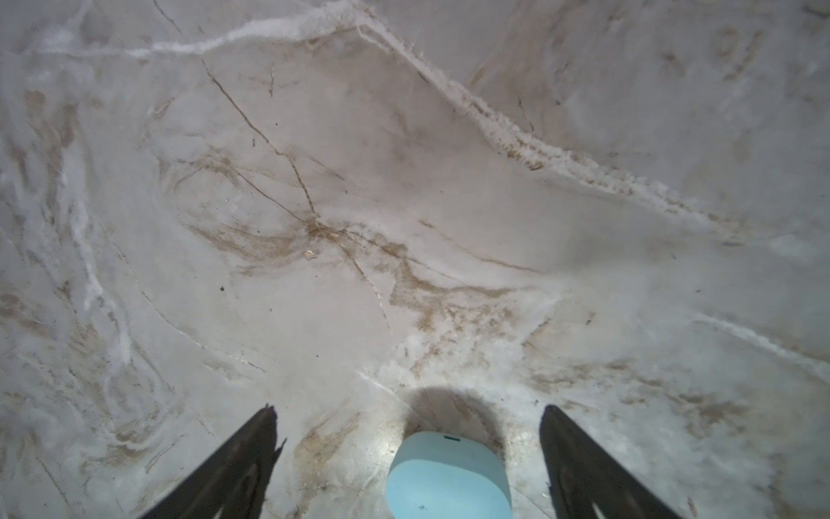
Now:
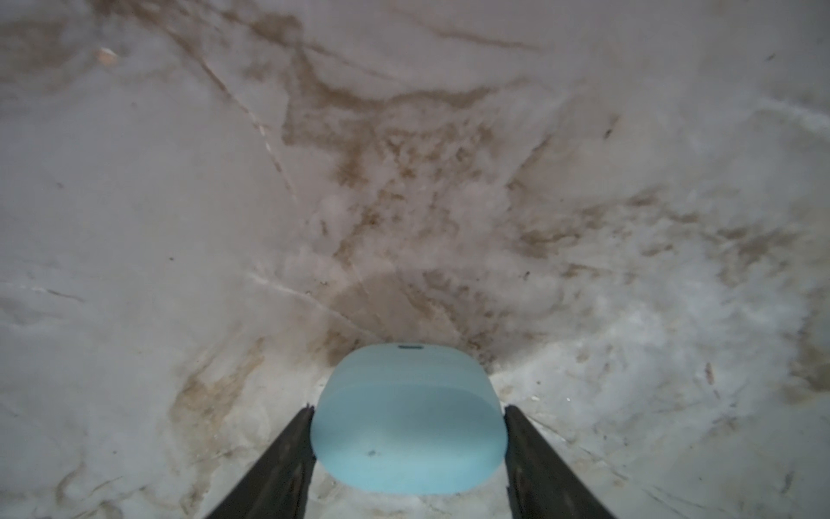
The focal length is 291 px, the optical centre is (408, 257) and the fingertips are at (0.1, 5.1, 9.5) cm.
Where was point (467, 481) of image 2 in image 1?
out of view
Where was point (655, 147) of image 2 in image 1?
[623, 334]
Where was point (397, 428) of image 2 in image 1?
[441, 494]
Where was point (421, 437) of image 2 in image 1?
[456, 504]
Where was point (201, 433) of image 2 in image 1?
[310, 469]
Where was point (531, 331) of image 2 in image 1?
[540, 442]
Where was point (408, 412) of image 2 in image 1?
[448, 485]
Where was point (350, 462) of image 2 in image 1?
[407, 510]
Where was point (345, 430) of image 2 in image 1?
[406, 487]
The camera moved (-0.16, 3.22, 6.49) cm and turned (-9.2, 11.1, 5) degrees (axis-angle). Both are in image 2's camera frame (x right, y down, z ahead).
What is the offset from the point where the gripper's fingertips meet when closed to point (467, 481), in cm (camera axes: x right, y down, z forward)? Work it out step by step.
Match in image 1: out of view, so can't triangulate
Depth ≈ 8.8 cm
Right of the camera ≈ 1.8 cm
Down from the camera ≈ 6.4 cm
Offset = (right, down, depth) - fingertips = (1.8, 6.4, 8.8) - (0.1, 5.1, 9.5) = (1.7, 1.3, -0.7) cm
Would the fingertips close on that exact spot? yes
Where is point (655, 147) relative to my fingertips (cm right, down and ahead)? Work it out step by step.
Match in image 1: (623, 334)
Lens distortion: small, but non-square pixels can throw off triangulation
Depth ≈ 8.5 cm
Right of the camera ≈ 7.2 cm
Down from the camera ≈ -3.0 cm
Offset = (right, down, depth) - fingertips = (7.2, -3.0, 8.5) - (0.1, 5.1, 9.5) = (7.1, -8.1, -1.0) cm
Would the fingertips close on that exact spot? no
